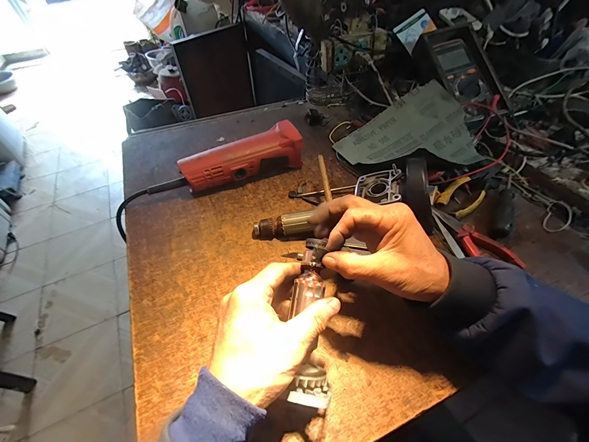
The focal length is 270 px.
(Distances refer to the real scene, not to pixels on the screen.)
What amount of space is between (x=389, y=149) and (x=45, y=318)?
4.585 feet

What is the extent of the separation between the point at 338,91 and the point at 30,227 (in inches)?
65.05

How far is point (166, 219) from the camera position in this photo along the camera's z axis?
0.405 meters

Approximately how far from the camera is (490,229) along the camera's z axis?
0.397 metres

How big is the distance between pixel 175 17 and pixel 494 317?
105.29 inches

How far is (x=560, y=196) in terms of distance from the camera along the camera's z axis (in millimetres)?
428

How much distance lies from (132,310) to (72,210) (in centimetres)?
152.1

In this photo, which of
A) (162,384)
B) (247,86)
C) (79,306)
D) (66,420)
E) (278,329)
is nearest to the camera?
(278,329)

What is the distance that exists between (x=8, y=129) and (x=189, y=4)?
1470 millimetres

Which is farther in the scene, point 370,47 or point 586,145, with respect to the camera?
point 370,47

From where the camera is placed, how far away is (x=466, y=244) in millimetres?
374

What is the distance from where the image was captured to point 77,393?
904 mm

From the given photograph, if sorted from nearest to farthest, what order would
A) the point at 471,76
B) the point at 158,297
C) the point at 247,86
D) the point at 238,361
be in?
1. the point at 238,361
2. the point at 158,297
3. the point at 471,76
4. the point at 247,86

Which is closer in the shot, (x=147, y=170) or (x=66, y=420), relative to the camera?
(x=147, y=170)

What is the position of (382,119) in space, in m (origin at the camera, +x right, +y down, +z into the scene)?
(0.170, -0.197, 0.524)

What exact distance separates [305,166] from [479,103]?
340 millimetres

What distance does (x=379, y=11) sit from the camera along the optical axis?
0.606 m

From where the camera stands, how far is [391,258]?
0.788 ft

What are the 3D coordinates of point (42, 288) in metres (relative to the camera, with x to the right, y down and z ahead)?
(-1.072, 0.286, 1.145)

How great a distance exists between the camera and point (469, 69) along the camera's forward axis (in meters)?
0.531

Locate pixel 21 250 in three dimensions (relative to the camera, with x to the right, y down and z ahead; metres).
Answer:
(-1.286, 0.136, 1.271)

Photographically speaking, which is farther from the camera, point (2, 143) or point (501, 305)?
point (2, 143)

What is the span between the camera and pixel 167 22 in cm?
207.5
